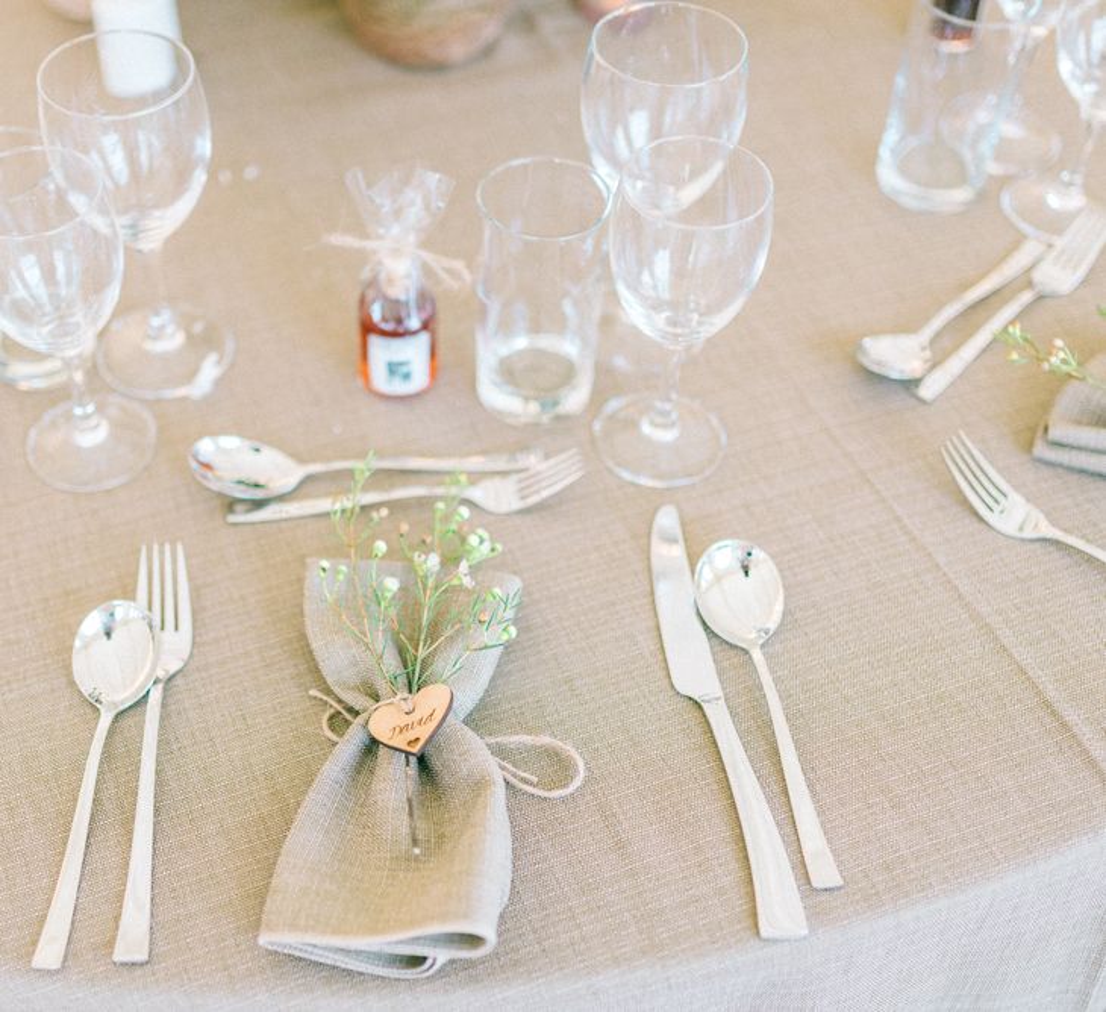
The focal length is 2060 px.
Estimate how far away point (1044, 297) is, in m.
1.101
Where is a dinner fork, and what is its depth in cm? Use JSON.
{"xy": [170, 661], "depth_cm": 90.0}
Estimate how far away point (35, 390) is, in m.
1.025
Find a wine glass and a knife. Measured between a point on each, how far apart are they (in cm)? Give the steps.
Wine glass: at (144, 188), depth ≈ 99.9 cm
Knife: at (732, 752), depth ≈ 87.3 cm
Gap across the image ≈ 37.6 cm
Depth gap = 99.9 - 87.3 = 12.6 cm
Total distance = √(gap across the image² + depth gap²) = √(37.6² + 12.6²) = 39.7 cm
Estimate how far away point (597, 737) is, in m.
0.884
